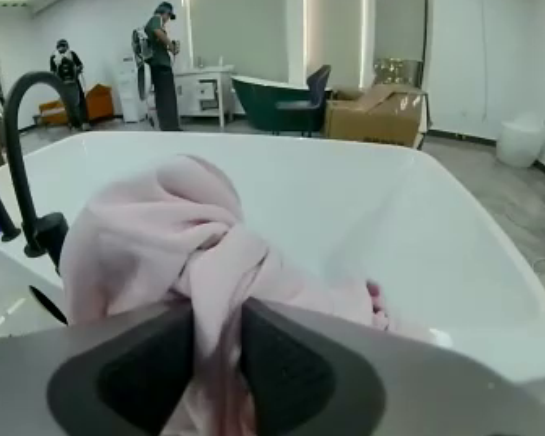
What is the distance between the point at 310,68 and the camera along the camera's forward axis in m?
3.25

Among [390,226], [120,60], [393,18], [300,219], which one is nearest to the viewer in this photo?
[390,226]

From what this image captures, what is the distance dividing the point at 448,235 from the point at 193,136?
864 millimetres

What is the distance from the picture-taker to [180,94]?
3118mm

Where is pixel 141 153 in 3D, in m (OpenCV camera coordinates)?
(-0.549, -0.269, 0.918)

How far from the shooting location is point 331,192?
34.04 inches

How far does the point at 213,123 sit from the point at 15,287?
345.1 cm

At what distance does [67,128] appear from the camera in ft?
11.74

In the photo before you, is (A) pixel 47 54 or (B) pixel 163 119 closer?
(B) pixel 163 119

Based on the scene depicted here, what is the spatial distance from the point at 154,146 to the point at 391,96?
1.91m

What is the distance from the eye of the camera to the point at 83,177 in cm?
93.3

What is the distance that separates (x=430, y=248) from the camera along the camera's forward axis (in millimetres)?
609

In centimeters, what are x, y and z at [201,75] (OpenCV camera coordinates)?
(-91.5, -195.5, 291.1)

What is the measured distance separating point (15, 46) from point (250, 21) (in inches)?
209.80

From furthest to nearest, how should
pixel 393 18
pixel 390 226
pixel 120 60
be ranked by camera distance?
pixel 120 60 > pixel 393 18 > pixel 390 226

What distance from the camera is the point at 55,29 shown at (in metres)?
3.04

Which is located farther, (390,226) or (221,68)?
(221,68)

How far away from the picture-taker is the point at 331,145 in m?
0.82

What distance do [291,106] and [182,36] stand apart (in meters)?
2.49

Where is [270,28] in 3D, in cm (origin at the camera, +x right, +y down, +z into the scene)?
(7.3, -272.0, 295.9)

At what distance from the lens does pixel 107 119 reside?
12.848 feet

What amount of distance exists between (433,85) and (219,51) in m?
3.23

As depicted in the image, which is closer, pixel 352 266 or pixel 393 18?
pixel 352 266
